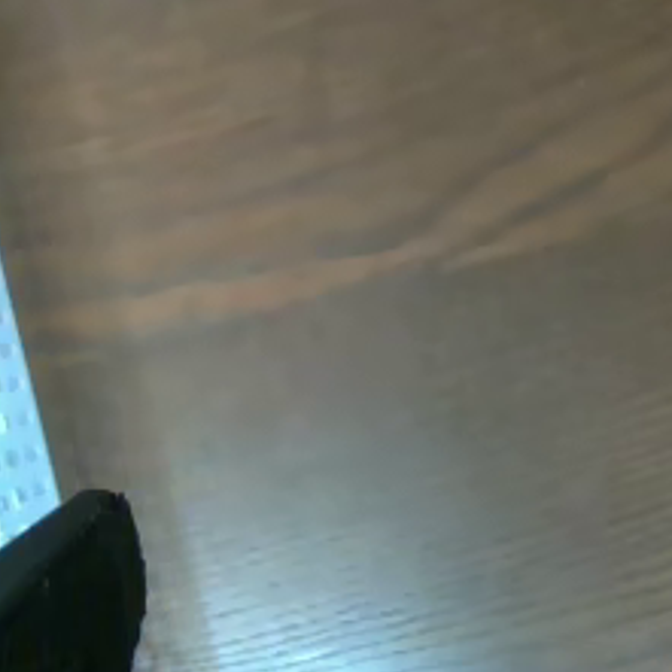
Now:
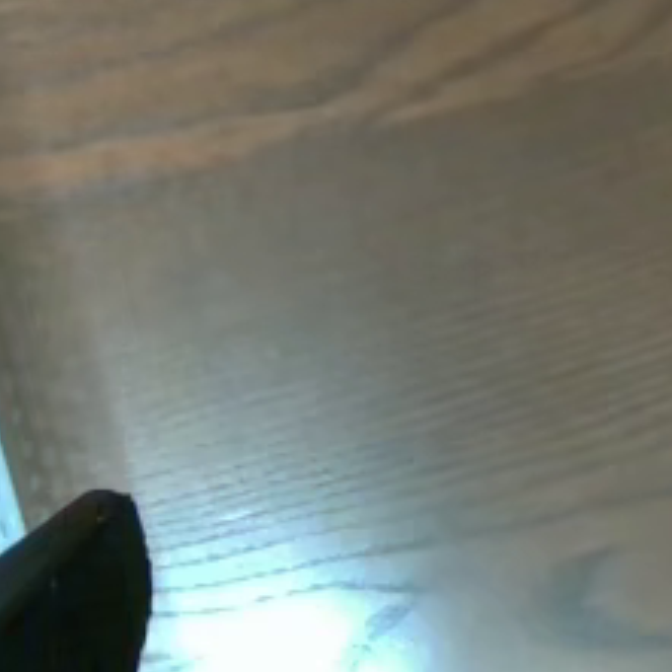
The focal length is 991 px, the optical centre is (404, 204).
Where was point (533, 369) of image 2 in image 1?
[601, 508]
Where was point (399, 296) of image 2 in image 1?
[468, 435]
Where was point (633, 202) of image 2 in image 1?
out of view
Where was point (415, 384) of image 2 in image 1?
[484, 523]
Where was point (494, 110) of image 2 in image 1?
[557, 253]
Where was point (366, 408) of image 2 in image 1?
[436, 548]
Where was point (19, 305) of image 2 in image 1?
[101, 443]
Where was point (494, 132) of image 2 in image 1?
[557, 273]
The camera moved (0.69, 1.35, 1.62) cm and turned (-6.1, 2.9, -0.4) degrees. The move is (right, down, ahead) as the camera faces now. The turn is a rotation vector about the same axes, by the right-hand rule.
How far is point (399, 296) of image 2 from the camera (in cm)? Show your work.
In image 1: (468, 435)
Lens distortion: small
With the camera's turn undone = (468, 435) rotated by (6.1, -2.9, 0.4) degrees = (416, 326)
Shift in y = 326 − 296 = 30 px
Pixels from centre = 326 − 204 = 122 px
Depth = (focal length × move down − pixels from centre × move ahead) ÷ shift = (991 × 1.35 − 122 × 1.62) ÷ 30 = (1337.85 − 197.64) ÷ 30 = 1140.21 ÷ 30 = 38.0 cm
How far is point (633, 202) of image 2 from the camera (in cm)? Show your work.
In image 1: out of view, so can't triangulate
Depth by eye ≈ 38.6 cm
